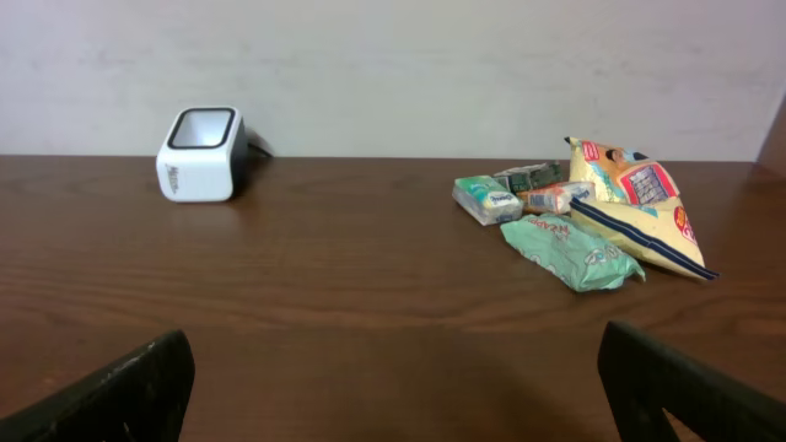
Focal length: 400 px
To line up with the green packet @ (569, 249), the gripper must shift right.
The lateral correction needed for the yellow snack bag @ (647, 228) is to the right.
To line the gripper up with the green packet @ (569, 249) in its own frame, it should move 6 inches to the right and 4 inches down.
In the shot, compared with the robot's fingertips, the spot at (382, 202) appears higher.
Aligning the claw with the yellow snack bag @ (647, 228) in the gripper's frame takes 9 inches to the right and 3 inches down.
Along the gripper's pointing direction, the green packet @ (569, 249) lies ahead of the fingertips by 10 inches.
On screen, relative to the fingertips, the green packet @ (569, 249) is higher.
